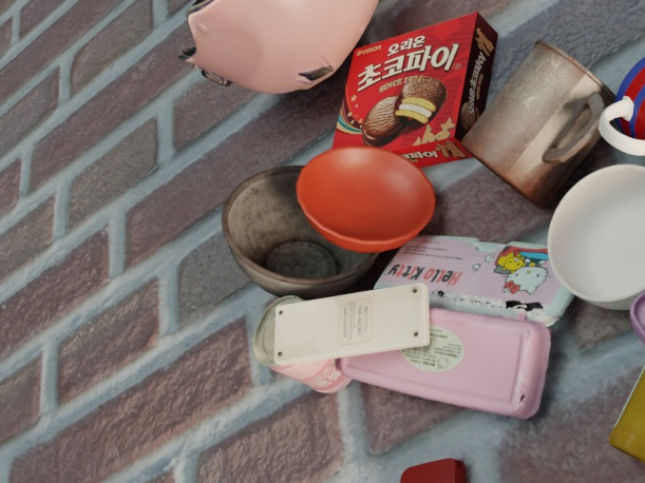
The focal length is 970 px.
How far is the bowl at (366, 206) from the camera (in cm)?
85.9
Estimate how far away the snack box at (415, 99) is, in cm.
92.5
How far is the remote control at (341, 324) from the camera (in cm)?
78.3
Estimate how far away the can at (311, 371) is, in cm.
85.2
